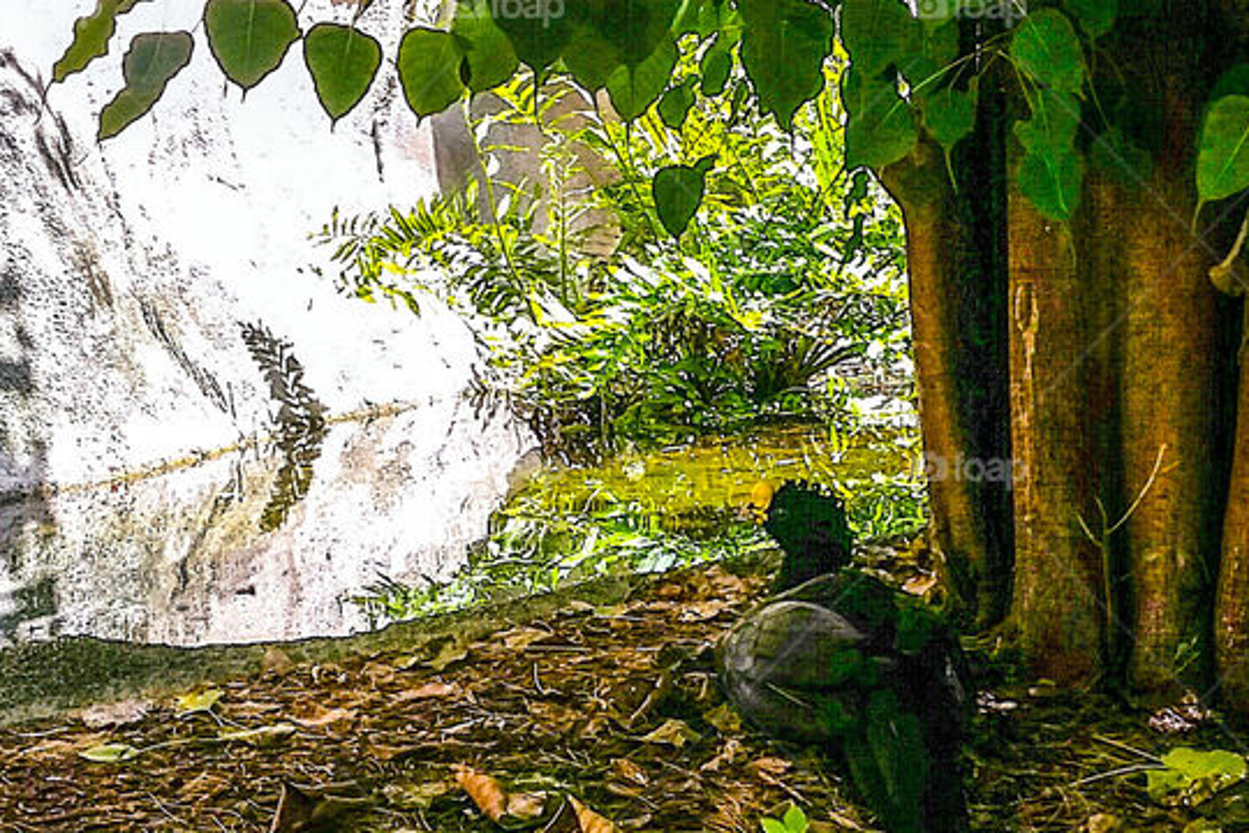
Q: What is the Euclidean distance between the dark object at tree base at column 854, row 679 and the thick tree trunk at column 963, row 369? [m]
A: About 0.514 meters.
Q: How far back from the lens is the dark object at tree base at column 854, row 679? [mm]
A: The camera is 2447 millimeters from the dark object at tree base at column 854, row 679.
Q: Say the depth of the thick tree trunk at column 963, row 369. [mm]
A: I'd estimate 2797 millimeters.
